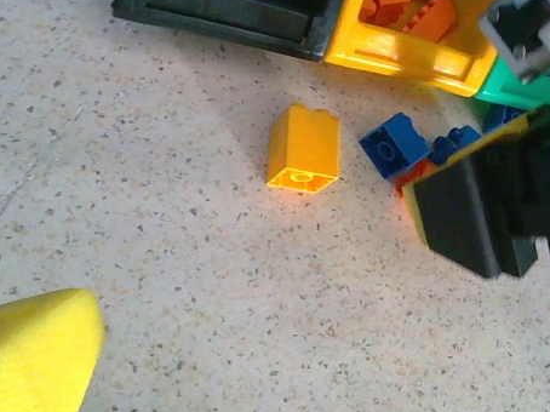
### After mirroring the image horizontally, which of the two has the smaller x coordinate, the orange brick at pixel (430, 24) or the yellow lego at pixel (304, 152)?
The orange brick

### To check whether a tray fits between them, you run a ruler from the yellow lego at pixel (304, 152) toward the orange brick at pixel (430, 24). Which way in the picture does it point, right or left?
Right

